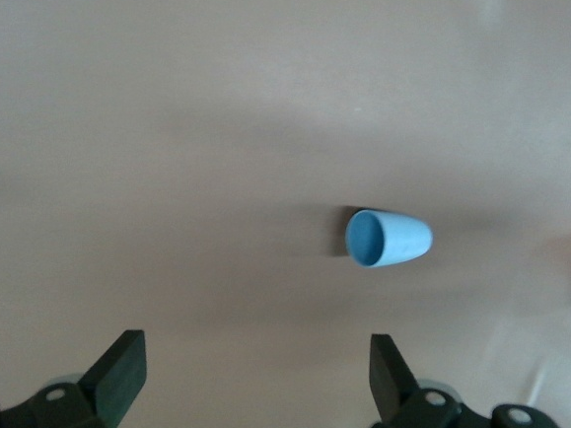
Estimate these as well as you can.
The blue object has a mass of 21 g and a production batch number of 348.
<question>Taking depth into account, what's the distance between the surface at x=65, y=95 and the cup @ x=388, y=238 in centimeters? Leave out the unit.</question>
<answer>39.1</answer>
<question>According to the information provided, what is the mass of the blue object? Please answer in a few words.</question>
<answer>21 g</answer>
<question>Can you tell how far the cup @ x=388, y=238 is from the camera in centimeters? Leave out the unit.</question>
<answer>48.5</answer>
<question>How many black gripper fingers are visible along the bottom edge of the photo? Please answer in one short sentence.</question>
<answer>There are two black gripper fingers visible.</answer>
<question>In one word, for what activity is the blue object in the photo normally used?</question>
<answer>Drinking</answer>
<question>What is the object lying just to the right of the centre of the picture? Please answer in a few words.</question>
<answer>A cup</answer>
